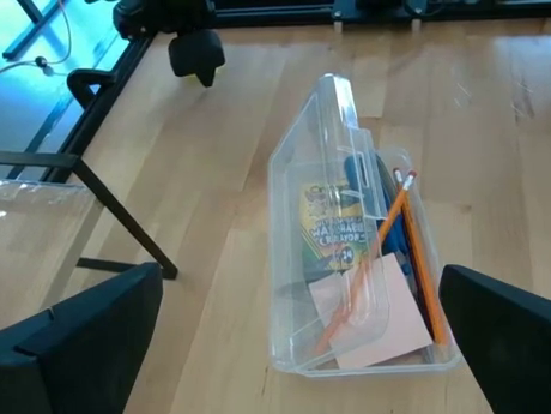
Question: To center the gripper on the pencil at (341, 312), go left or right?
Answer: I'd say right.

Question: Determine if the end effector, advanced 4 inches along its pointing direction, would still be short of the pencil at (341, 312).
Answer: yes

